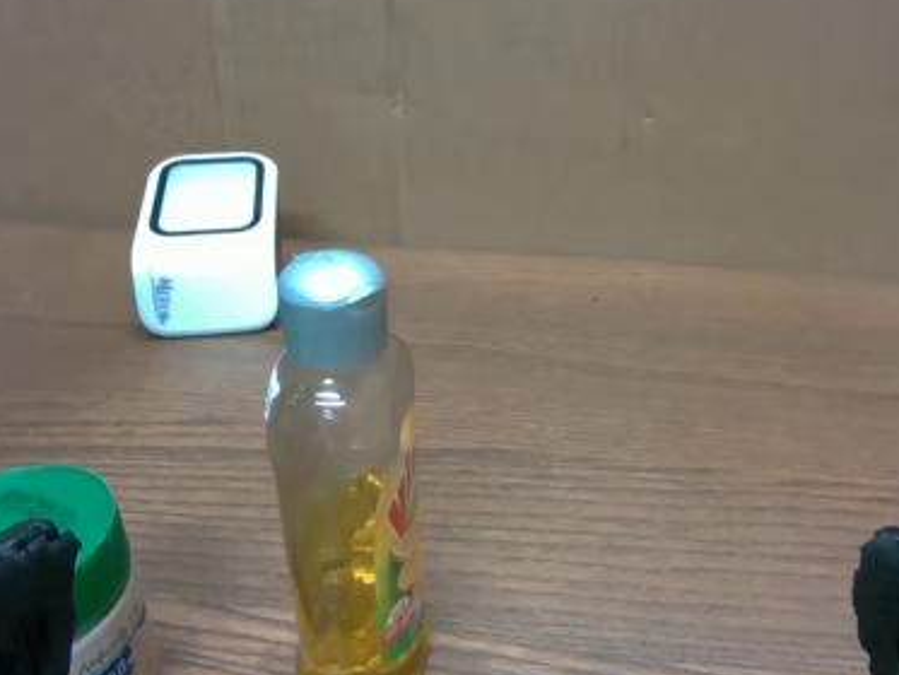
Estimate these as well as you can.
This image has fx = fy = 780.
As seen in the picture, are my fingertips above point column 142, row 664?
Yes.

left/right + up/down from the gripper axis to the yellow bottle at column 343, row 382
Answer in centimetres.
In gripper coordinates, pointing the fingers straight at the yellow bottle at column 343, row 382 calls for a shift of 4.1 cm left and 4.9 cm down.

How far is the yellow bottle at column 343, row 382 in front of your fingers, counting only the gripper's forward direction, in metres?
Along the tool axis, the yellow bottle at column 343, row 382 sits beyond the tool tip by 0.120 m.

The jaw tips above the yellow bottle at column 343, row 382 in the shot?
No.

